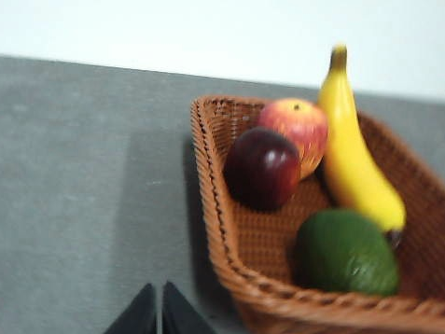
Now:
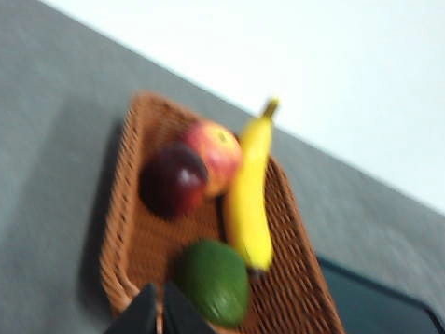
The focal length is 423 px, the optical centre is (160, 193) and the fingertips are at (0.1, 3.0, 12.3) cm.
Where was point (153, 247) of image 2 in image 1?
[264, 243]
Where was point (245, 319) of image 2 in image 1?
[401, 284]
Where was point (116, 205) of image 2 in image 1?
[208, 202]
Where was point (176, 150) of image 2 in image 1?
[253, 135]
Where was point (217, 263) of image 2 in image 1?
[342, 230]
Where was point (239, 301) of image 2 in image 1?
[386, 266]
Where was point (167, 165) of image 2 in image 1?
[249, 153]
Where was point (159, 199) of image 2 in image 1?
[252, 191]
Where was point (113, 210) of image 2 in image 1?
[206, 207]
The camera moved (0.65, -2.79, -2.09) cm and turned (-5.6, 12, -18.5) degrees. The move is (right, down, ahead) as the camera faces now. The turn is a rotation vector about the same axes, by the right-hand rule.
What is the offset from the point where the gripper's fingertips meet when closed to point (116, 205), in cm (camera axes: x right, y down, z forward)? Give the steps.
Match in image 1: (208, 202)
Lens distortion: small
Without the rotation = (208, 202) rotated by (5.6, -12, 18.5) degrees = (122, 162)
Shift in y = 162 - 205 = -43 px
Pixels from centre = 162 - 193 = -31 px
Depth = (focal length × move down - pixels from centre × move ahead) / shift = (423 × (-2.79) - (-31) × (-2.09)) / (-43) = (-1180.17 - 64.79) / (-43) = -1244.96 / (-43) = 29.0 cm
Right of the camera = (x - centre x) × depth / focal length = (116 - 160) × 29.0 / 423 = -3.0 cm
Down from the camera = (y - centre y) × depth / focal length = (205 - 193) × 29.0 / 423 = 0.8 cm
From the fingertips = (right, down, depth) - fingertips = (-3.0, 0.8, 29.0) - (0.1, 3.0, 12.3) = (-3.1, -2.2, 16.7) cm
Would the fingertips close on that exact spot? no
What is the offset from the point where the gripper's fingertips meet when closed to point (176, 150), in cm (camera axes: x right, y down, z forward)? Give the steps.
Match in image 1: (253, 135)
Lens distortion: small
Without the rotation = (253, 135) rotated by (5.6, -12, 18.5) degrees = (185, 113)
Shift in y = 113 - 150 = -37 px
Pixels from centre = 113 - 193 = -80 px
Depth = (focal length × move down - pixels from centre × move ahead) / shift = (423 × (-2.79) - (-80) × (-2.09)) / (-37) = (-1180.17 - 167.2) / (-37) = -1347.37 / (-37) = 36.4 cm
Right of the camera = (x - centre x) × depth / focal length = (176 - 160) × 36.4 / 423 = 1.4 cm
Down from the camera = (y - centre y) × depth / focal length = (150 - 193) × 36.4 / 423 = -3.7 cm
From the fingertips = (right, down, depth) - fingertips = (1.4, -3.7, 36.4) - (0.1, 3.0, 12.3) = (1.3, -6.7, 24.1) cm
Would the fingertips close on that exact spot? no
